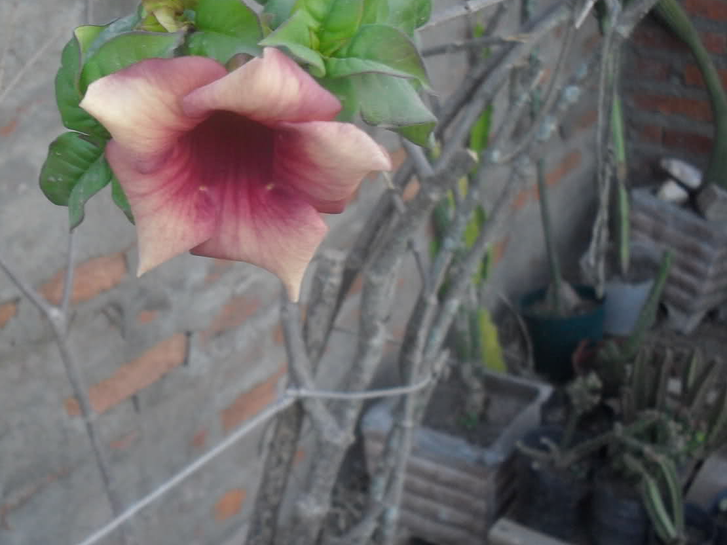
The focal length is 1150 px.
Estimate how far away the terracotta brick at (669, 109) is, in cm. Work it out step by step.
Opposite edges: (628, 107), (710, 108)
True size: about 18.0 cm
Size in the image = sqrt((710 - 628)^2 + (108 - 107)^2) = 82 px
Depth = focal length * true size / size in the image = 1150 * 18.0 / 82 = 252.4 cm
